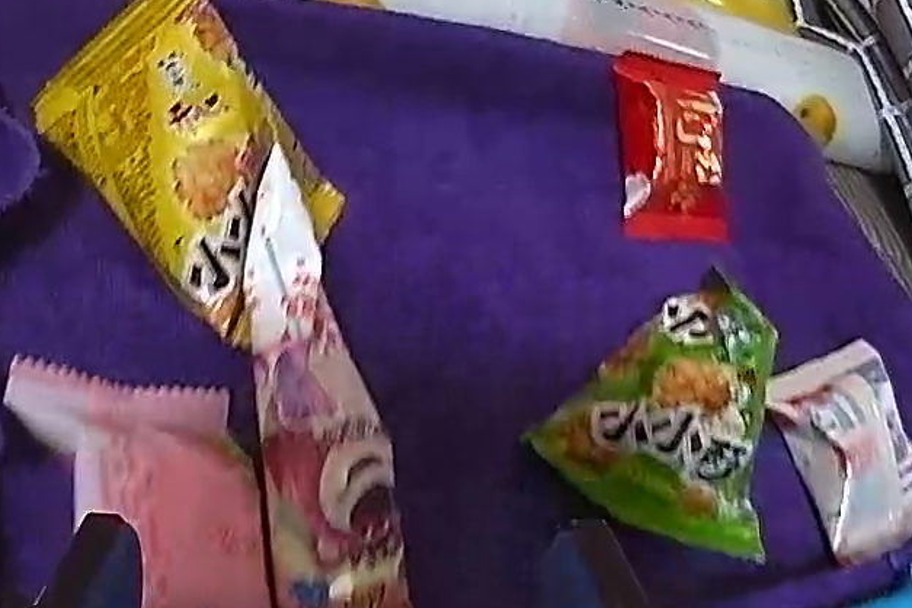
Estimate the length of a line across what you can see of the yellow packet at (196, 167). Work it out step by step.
True size ≈ 4.7 cm
Edge pixels: (125, 228), (271, 103)
Size in pixels = sqrt((271 - 125)^2 + (228 - 103)^2) = 192 px
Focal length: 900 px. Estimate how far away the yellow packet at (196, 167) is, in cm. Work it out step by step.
Depth = focal length * true size / size in pixels = 900 * 4.7 / 192 = 22.0 cm
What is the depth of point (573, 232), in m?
0.296
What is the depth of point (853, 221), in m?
0.317
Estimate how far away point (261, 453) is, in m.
0.195
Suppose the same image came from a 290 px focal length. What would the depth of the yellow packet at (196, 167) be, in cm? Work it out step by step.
Depth = focal length * true size / size in pixels = 290 * 4.7 / 192 = 7.1 cm
